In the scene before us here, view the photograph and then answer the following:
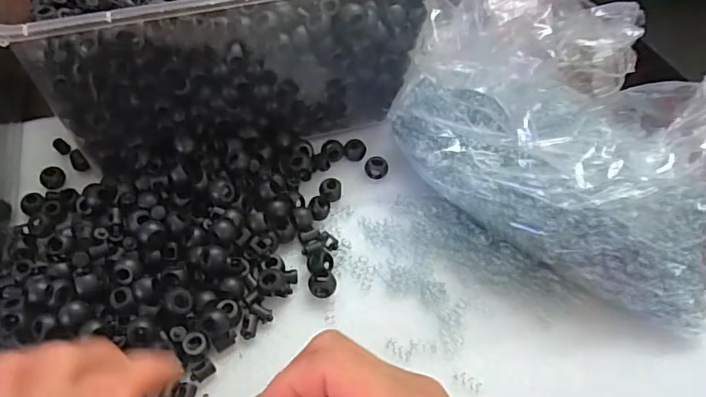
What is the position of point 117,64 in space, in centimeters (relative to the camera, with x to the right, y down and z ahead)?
(-14.8, -8.4, 31.6)

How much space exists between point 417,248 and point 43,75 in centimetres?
26.8

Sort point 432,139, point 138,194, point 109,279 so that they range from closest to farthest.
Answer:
point 109,279 < point 138,194 < point 432,139

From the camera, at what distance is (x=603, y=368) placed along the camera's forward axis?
0.337 m

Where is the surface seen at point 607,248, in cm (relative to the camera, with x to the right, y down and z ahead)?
(15.0, 3.0, 33.2)

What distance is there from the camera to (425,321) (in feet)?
1.106

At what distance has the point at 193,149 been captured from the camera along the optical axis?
0.368 meters

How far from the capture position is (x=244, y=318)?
1.058ft

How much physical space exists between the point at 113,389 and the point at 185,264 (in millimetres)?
135

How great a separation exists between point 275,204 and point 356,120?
0.119 m

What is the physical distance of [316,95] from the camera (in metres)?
0.394

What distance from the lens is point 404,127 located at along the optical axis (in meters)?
0.401

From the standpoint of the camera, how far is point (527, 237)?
35.0 centimetres

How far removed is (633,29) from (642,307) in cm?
23.3

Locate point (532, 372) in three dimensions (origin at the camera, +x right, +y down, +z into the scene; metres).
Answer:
(0.106, 0.104, 0.329)

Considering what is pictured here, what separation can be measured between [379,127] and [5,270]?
0.292 m

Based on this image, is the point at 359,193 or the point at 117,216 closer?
the point at 117,216

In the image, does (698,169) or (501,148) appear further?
(501,148)

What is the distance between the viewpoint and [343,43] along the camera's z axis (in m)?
0.366

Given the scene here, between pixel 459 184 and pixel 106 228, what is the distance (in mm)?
235

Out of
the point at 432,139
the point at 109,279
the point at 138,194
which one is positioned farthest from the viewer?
the point at 432,139

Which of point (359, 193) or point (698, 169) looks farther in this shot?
point (359, 193)

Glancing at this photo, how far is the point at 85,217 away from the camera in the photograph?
1.162 feet
